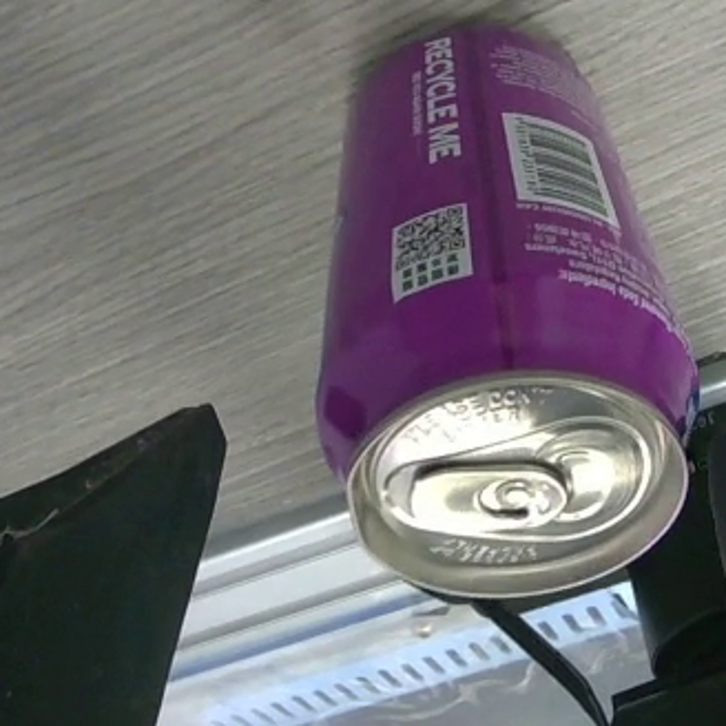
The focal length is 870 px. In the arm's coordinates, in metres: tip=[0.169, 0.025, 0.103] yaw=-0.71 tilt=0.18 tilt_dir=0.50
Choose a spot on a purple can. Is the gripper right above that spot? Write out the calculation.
Purple can: at (505, 388)
Where the gripper would land: (441, 124)
Error right in the image ~ 0.004 m
Error up in the image ~ 0.023 m, after correcting for the viewing angle (in raw pixels, the point is below the landing spot)
Image right, in the arm's axes = (cos(yaw), sin(yaw)) = (cos(-0.71), sin(-0.71)) = (0.758, -0.652)
Image up, in the arm's axes = (-sin(yaw), cos(yaw)) = (0.652, 0.758)
Move = error right * image right + error up * image up = 0.004 * (0.758, -0.652) + 0.023 * (0.652, 0.758) = (0.018, 0.015) m
Target = tip + move = (0.169, 0.025) + (0.018, 0.015) = (0.187, 0.040) m
Distance to move = sqrt(0.018**2 + 0.015**2) = 0.023 m
Lined up (within 0.02 m)? 0.023 >= 0.02, so no
